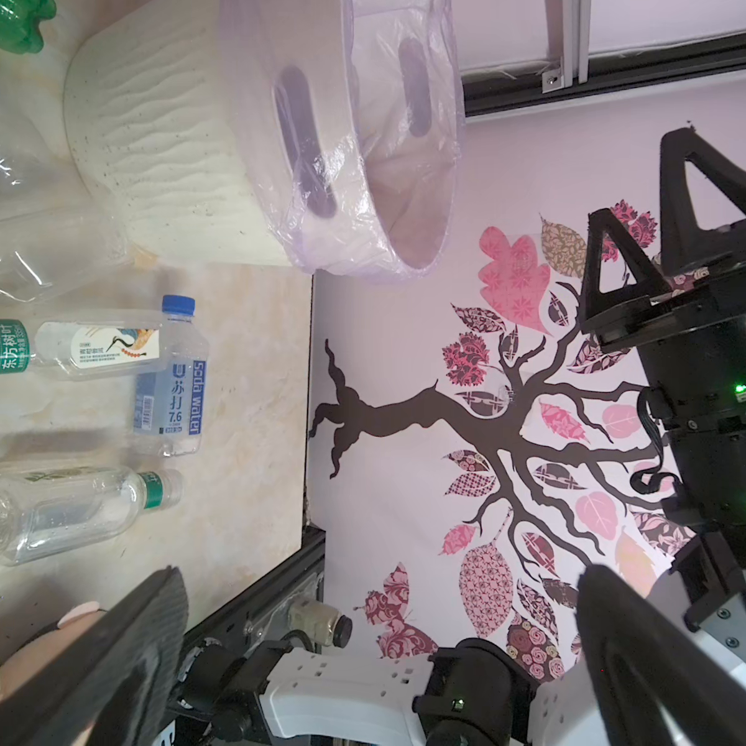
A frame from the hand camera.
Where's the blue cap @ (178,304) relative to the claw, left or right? Left
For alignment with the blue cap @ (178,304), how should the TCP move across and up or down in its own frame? Left 21.1 cm / down 6.9 cm
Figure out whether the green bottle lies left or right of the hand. Left
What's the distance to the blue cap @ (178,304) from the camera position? 45.3 cm
